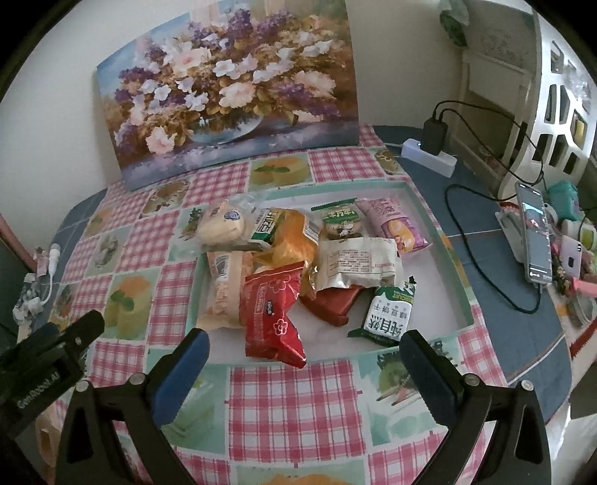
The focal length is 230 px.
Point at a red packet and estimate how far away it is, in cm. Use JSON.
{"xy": [270, 292], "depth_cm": 18.3}
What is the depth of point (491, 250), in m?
0.257
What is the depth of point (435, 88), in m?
0.401
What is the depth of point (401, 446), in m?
0.140
